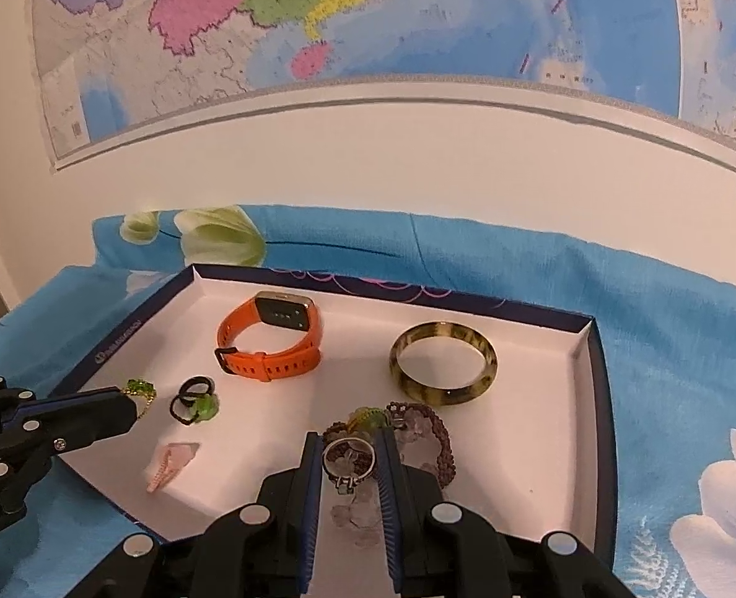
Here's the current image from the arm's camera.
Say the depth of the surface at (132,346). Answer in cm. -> Roughly 23.1 centimeters
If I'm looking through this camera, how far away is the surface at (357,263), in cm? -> Roughly 30.9 centimeters
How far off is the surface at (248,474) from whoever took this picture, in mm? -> Roughly 160 millimeters
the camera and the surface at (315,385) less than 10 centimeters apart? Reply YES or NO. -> NO
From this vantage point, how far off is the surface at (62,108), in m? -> Roughly 0.370 meters
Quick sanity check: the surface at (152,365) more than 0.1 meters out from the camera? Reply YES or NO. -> YES
